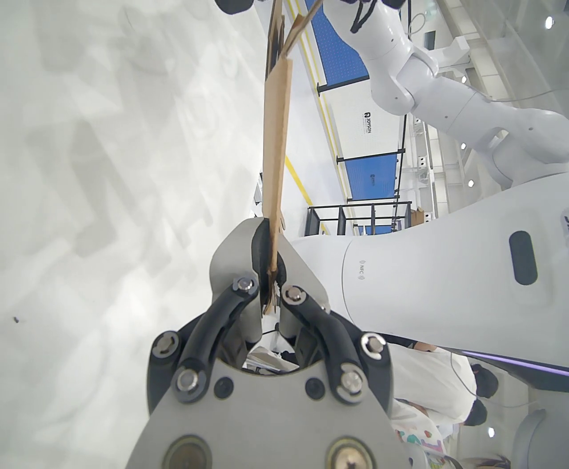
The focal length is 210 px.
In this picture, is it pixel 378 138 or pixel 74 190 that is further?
pixel 378 138

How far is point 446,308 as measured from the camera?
11.80 inches

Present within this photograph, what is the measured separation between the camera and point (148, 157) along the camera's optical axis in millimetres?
230

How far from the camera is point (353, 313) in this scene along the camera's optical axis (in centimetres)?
42.4

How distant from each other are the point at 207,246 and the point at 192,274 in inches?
1.92

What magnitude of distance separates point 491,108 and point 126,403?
0.685 m

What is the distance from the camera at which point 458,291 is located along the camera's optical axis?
28.9 cm

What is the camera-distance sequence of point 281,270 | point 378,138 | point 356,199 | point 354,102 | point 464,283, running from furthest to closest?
point 356,199
point 378,138
point 354,102
point 464,283
point 281,270

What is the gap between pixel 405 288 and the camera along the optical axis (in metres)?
0.355

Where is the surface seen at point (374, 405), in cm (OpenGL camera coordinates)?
(2.6, -4.3, -5.2)

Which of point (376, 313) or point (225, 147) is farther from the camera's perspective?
point (376, 313)

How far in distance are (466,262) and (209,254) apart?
1.232 feet

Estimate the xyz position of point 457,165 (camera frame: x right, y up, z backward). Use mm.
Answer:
(4032, 1588, -4402)

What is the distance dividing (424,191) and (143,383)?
17.899ft

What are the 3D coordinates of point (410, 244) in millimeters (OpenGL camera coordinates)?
(249, -12, -378)

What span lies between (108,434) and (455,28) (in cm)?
698.4

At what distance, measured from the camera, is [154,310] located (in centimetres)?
23.7

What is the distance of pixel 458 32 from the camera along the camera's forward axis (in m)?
3.803

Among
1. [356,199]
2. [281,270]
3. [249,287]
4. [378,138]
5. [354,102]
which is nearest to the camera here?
[249,287]

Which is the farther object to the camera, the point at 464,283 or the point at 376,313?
the point at 376,313

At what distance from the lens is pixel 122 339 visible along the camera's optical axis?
0.668ft

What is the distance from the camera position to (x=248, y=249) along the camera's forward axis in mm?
110

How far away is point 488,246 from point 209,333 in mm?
381
